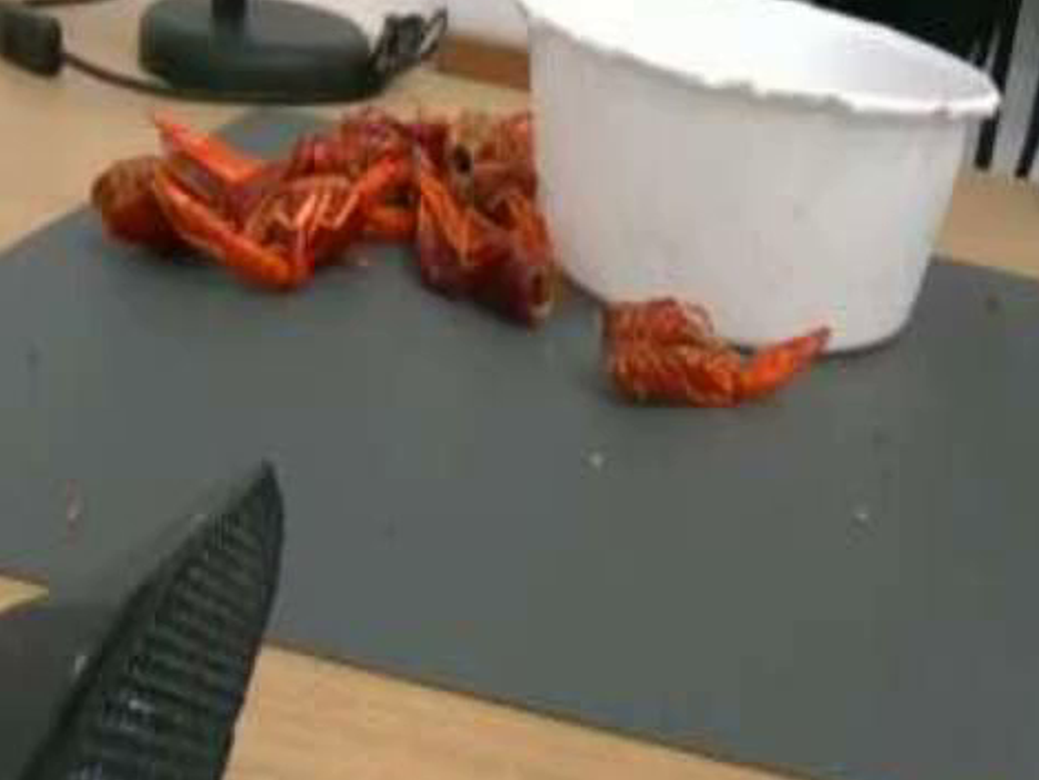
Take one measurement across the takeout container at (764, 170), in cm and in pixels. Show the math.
True size: about 18.1 cm
Edges: (533, 98), (939, 225)
Size in pixels = sqrt((939 - 533)^2 + (225 - 98)^2) = 425 px
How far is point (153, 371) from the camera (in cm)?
36.6
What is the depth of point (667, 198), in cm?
43.4
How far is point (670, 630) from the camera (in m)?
0.299
